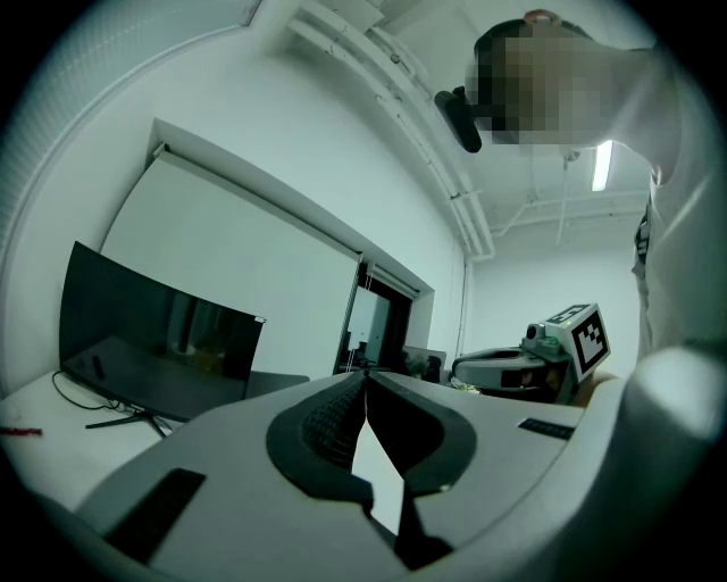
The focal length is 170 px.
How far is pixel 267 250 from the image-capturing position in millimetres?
789

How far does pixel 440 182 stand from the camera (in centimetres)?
153.4

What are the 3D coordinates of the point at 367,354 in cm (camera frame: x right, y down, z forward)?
(4.3, 53.7, 141.4)

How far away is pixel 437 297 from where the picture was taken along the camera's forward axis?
1740 millimetres

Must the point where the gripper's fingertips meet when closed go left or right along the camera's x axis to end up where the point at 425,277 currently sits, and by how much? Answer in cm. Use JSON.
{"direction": "right", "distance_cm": 58.4}

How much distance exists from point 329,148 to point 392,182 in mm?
620

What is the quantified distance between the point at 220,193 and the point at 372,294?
1.235m

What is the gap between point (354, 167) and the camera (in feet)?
3.333

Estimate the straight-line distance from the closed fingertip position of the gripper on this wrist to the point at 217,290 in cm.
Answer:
83.5

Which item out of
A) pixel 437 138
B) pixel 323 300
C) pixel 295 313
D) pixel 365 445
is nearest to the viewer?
pixel 365 445

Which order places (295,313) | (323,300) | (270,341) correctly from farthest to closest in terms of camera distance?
1. (323,300)
2. (295,313)
3. (270,341)

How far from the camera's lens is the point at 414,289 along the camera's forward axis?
1.755 metres

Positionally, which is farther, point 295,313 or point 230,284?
point 295,313

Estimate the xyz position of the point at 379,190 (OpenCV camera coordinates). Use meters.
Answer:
(0.131, -0.758, 1.180)

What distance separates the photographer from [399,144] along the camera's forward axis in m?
1.453

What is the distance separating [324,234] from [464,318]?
7.772 feet

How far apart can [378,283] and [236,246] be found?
42.94 inches

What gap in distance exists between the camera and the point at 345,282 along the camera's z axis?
3.676 feet

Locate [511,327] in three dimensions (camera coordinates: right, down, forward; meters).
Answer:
(2.240, 0.552, 2.077)

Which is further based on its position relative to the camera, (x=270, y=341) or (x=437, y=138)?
(x=437, y=138)

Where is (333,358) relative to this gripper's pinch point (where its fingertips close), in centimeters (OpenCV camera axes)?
(-19.1, 37.3, 92.6)

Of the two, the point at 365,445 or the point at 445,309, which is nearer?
the point at 365,445

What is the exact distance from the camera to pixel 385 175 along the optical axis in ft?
4.076

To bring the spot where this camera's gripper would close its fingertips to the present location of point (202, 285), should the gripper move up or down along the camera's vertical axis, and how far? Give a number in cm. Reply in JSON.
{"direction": "up", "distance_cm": 7.7}

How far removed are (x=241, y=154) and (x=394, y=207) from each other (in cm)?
109.3

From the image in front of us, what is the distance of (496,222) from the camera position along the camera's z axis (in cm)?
250.5

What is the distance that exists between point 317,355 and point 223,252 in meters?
0.734
